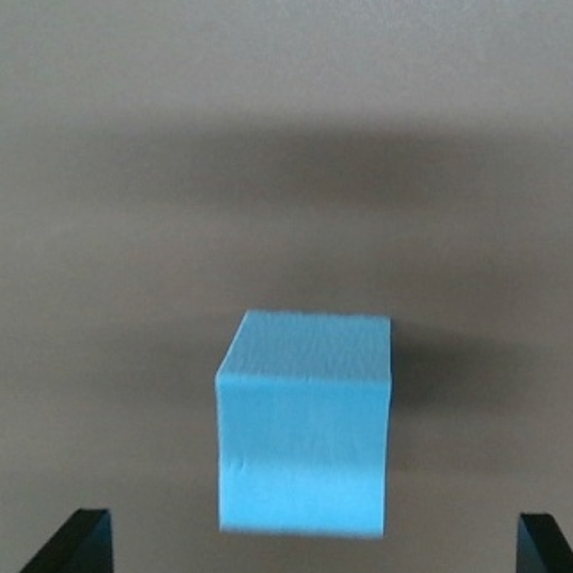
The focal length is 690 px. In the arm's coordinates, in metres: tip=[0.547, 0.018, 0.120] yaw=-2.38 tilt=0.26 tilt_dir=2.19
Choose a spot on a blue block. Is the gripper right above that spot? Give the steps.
Blue block: at (306, 424)
Where the gripper would land: (339, 363)
Gap right in the image ≈ -0.011 m
Gap up in the image ≈ -0.019 m
Image right, in the arm's axes = (cos(yaw), sin(yaw)) = (cos(-2.38), sin(-2.38)) = (-0.724, -0.690)
Image up, in the arm's axes = (-sin(yaw), cos(yaw)) = (0.690, -0.724)
Move = gap right * image right + gap up * image up = -0.011 * (-0.724, -0.690) + (-0.019) * (0.690, -0.724) = (-0.005, 0.021) m
New position = tip + move = (0.547, 0.018) + (-0.005, 0.021) = (0.542, 0.039) m
Length of the move = sqrt((-0.005)^2 + 0.021^2) = 0.022 m
Lined up (within 0.02 m)? 0.022 >= 0.02, so no
